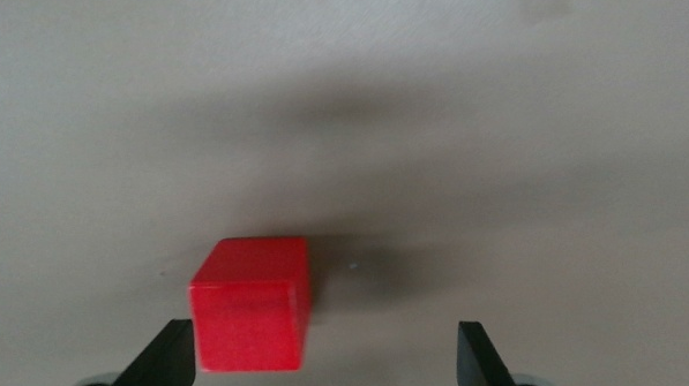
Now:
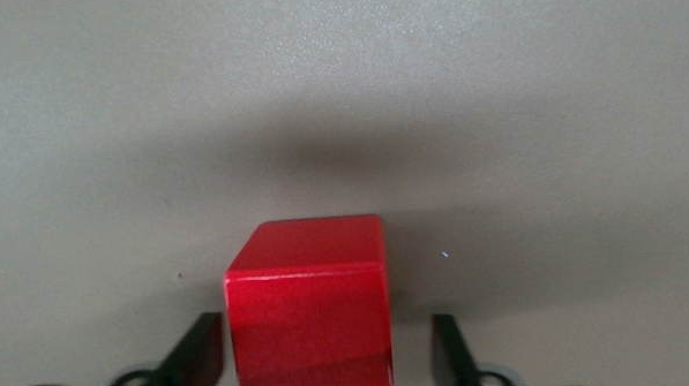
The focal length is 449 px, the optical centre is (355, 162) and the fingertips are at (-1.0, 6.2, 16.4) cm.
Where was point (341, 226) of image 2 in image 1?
[275, 247]
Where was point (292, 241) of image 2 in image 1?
[240, 257]
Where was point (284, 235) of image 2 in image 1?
[235, 252]
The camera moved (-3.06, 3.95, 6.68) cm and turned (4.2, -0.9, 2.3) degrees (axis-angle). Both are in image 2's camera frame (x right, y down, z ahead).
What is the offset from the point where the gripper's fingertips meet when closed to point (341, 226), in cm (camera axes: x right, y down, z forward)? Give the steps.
Same point in image 1: (275, 247)
Lens distortion: small
Without the rotation = (275, 247) rotated by (-4.2, 0.9, -2.3) degrees = (285, 284)
Shift in y = 284 - 226 = 58 px
Pixels from centre = 284 - 162 = 122 px
Depth = (focal length * move down - pixels from centre * move ahead) / shift = (449 * 3.95 - 122 * 6.68) / 58 = (1773.55 - 814.96) / 58 = 958.59 / 58 = 16.5 cm
Right of the camera = (x - centre x) * depth / focal length = (341 - 355) * 16.5 / 449 = -0.5 cm
Down from the camera = (y - centre y) * depth / focal length = (226 - 162) * 16.5 / 449 = 2.4 cm
From the fingertips = (right, down, depth) - fingertips = (-0.5, 2.4, 16.5) - (-1.0, 6.2, 16.4) = (0.5, -3.8, 0.1) cm
Would closing now pinch that exact spot? no
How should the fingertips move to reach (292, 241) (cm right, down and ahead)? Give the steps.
Same point in image 1: (240, 257)
Lens distortion: small
Without the rotation = (240, 257) rotated by (-4.2, 0.9, -2.3) degrees = (250, 296)
Shift in y = 296 - 241 = 55 px
Pixels from centre = 296 - 162 = 134 px
Depth = (focal length * move down - pixels from centre * move ahead) / shift = (449 * 3.95 - 134 * 6.68) / 55 = (1773.55 - 895.12) / 55 = 878.43 / 55 = 16.0 cm
Right of the camera = (x - centre x) * depth / focal length = (292 - 355) * 16.0 / 449 = -2.2 cm
Down from the camera = (y - centre y) * depth / focal length = (241 - 162) * 16.0 / 449 = 2.8 cm
From the fingertips = (right, down, depth) - fingertips = (-2.2, 2.8, 16.0) - (-1.0, 6.2, 16.4) = (-1.2, -3.4, -0.4) cm
Would closing now pinch that exact spot? no
